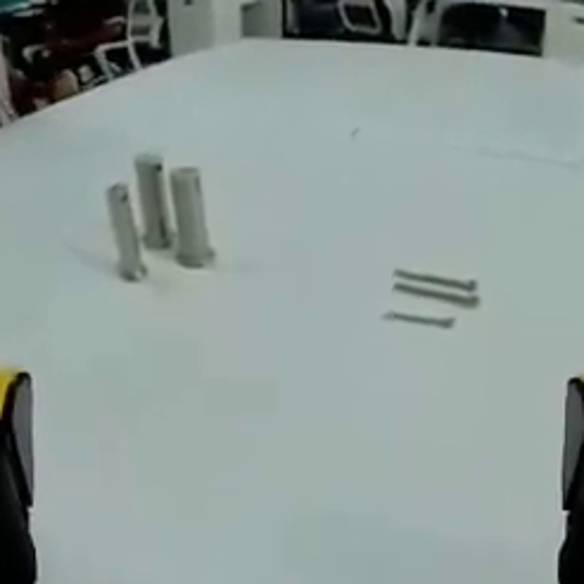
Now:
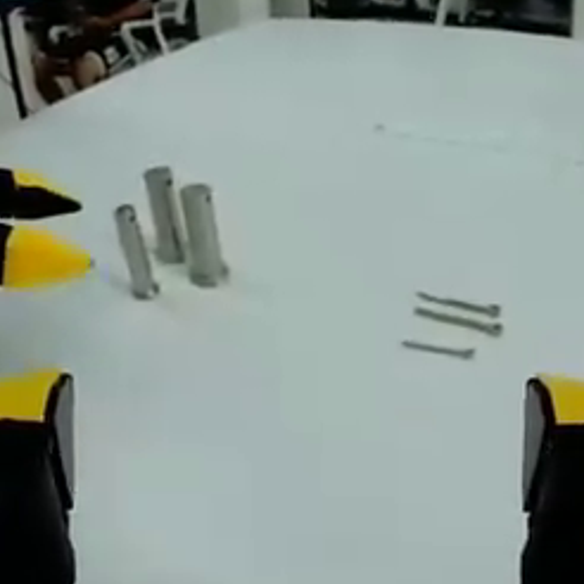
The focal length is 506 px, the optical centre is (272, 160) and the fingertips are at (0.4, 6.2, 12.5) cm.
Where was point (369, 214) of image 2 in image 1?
[348, 205]
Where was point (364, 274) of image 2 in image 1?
[344, 256]
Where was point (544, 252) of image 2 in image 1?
[517, 237]
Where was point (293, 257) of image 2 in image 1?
[276, 242]
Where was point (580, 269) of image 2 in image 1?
[553, 251]
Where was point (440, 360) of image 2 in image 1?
[420, 330]
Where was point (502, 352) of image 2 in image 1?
[481, 323]
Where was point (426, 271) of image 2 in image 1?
[403, 252]
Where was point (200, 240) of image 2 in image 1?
[188, 224]
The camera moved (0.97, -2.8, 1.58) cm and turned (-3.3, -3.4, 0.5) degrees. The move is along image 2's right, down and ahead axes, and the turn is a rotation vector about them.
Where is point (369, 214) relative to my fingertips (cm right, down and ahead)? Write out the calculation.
In image 1: (348, 205)
Lens distortion: small
Without the rotation = (348, 205) rotated by (3.3, 3.4, -0.5) degrees = (379, 175)
Parallax in y = 175 - 214 = -39 px
Pixels from centre = 175 - 160 = 15 px
Depth = (focal length * move down - pixels from centre * move ahead) / parallax = (506 * (-2.8) - 15 * 1.58) / (-39) = (-1416.8 - 23.7) / (-39) = -1440.5 / (-39) = 36.9 cm
Right of the camera = (x - centre x) * depth / focal length = (369 - 272) * 36.9 / 506 = 7.1 cm
Down from the camera = (y - centre y) * depth / focal length = (214 - 160) * 36.9 / 506 = 3.9 cm
Offset = (right, down, depth) - fingertips = (7.1, 3.9, 36.9) - (0.4, 6.2, 12.5) = (6.7, -2.3, 24.4) cm
If I closed now, would that point be between the fingertips? no
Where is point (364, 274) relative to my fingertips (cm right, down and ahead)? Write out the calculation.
In image 1: (344, 256)
Lens distortion: small
Without the rotation = (344, 256) rotated by (3.3, 3.4, -0.5) degrees = (375, 226)
Parallax in y = 226 - 274 = -48 px
Pixels from centre = 226 - 160 = 66 px
Depth = (focal length * move down - pixels from centre * move ahead) / parallax = (506 * (-2.8) - 66 * 1.58) / (-48) = (-1416.8 - 104.28) / (-48) = -1521.08 / (-48) = 31.7 cm
Right of the camera ~ 5.9 cm
Down from the camera ~ 7.3 cm
Offset = (right, down, depth) - fingertips = (5.9, 7.3, 31.7) - (0.4, 6.2, 12.5) = (5.5, 1.1, 19.2) cm
If I closed now, would that point be between the fingertips? no
